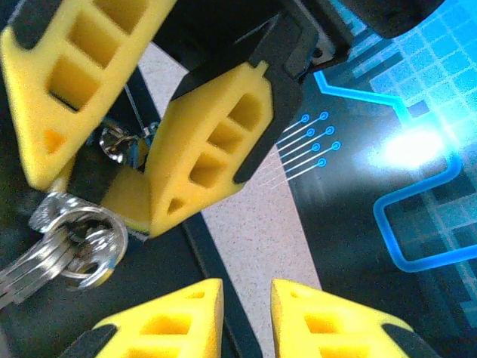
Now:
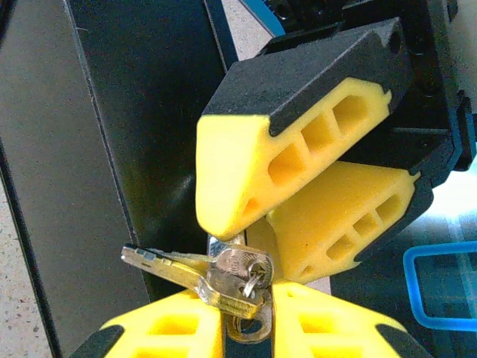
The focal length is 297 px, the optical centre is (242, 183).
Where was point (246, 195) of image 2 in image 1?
moved
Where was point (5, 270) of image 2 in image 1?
out of view
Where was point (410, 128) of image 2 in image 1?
moved
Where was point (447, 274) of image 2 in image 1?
[417, 215]
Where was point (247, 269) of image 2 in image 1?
moved
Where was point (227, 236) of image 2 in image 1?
moved
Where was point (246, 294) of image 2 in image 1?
moved
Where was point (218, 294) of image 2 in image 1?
moved
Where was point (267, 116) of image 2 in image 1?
moved
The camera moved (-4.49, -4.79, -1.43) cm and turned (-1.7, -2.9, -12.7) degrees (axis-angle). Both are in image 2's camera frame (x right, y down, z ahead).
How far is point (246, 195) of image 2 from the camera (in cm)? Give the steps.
Same point in image 1: it moved, so can't triangulate
Estimated depth ≈ 8.1 cm
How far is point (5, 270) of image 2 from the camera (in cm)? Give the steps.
Same point in image 1: out of view, so can't triangulate
Estimated depth ≈ 20.6 cm
